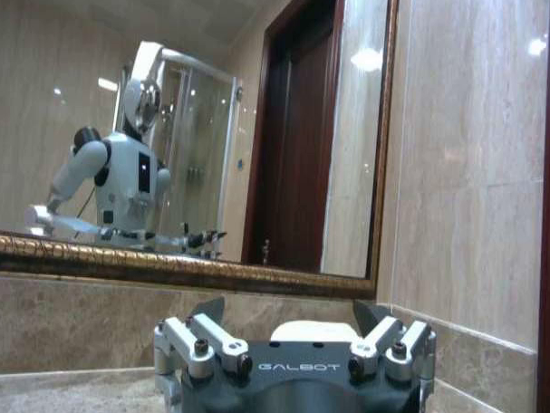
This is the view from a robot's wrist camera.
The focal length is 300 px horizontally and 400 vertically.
Is it the surface at (x=359, y=187) or the surface at (x=450, y=261) that's farther from the camera?
=> The surface at (x=359, y=187)
At what distance from the camera does the surface at (x=448, y=113) appear in centimeters?
=> Approx. 89.1 cm
what depth is the surface at (x=268, y=166) at
Give it in centimeters.
=> Approx. 175.1 cm
Which object lies further away from the lens, the surface at (x=307, y=39) or the surface at (x=526, y=230)?
=> The surface at (x=307, y=39)
What's the depth to the surface at (x=246, y=134) in centimeters?
=> Approx. 196.9 cm
